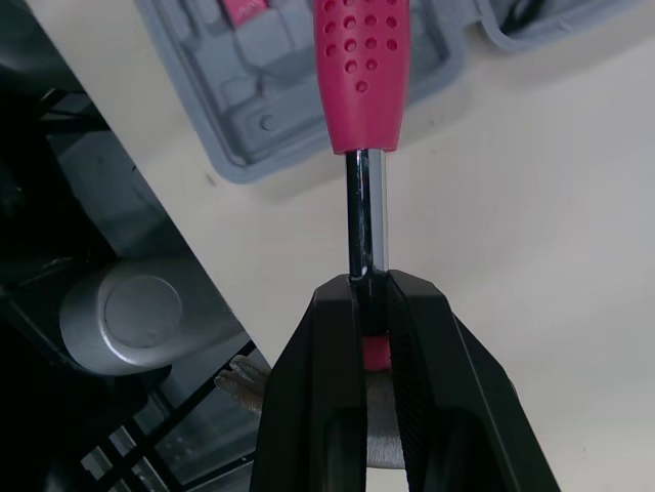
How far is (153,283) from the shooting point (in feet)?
1.00

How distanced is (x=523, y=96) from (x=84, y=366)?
1.077 feet

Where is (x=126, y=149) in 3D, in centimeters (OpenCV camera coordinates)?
(-10.8, -5.1, 21.0)

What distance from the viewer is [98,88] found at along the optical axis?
205mm

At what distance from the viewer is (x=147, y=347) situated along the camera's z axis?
29.5 centimetres

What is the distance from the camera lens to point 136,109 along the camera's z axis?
205mm

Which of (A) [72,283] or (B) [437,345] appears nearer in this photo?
(B) [437,345]

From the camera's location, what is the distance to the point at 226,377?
0.10 meters

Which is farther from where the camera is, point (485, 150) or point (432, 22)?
point (485, 150)

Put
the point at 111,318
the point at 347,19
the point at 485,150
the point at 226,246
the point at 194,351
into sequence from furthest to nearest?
the point at 194,351 → the point at 111,318 → the point at 226,246 → the point at 485,150 → the point at 347,19

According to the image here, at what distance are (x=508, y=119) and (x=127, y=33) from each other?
0.19 metres

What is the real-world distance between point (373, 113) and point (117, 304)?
26.6 cm

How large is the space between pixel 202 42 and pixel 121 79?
0.05 m

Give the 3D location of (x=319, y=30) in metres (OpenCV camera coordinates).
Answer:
(-0.003, -0.049, 0.091)

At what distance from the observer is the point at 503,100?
17.7cm

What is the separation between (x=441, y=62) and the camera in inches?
6.36

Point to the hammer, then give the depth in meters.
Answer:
[360, 72], 0.089 meters

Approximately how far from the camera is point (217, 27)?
0.584ft
